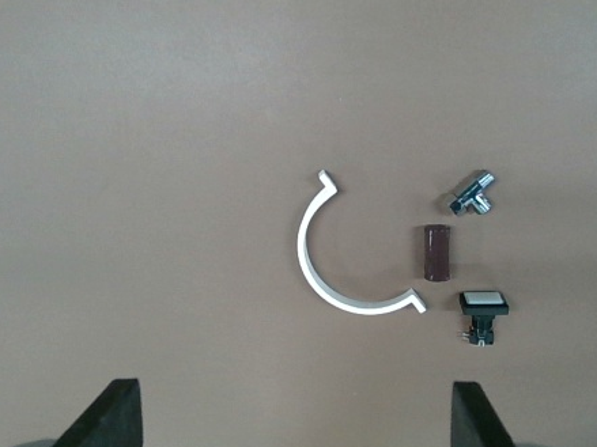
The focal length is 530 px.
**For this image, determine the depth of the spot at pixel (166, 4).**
23.2 in

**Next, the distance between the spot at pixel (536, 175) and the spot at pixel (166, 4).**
17.9 in

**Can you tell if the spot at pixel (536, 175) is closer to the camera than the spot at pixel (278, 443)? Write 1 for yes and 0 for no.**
1

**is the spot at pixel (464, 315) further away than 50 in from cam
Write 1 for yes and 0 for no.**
0

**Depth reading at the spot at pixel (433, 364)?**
25.1 in

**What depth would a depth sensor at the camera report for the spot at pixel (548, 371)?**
24.5 in

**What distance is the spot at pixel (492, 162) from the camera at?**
22.8 in

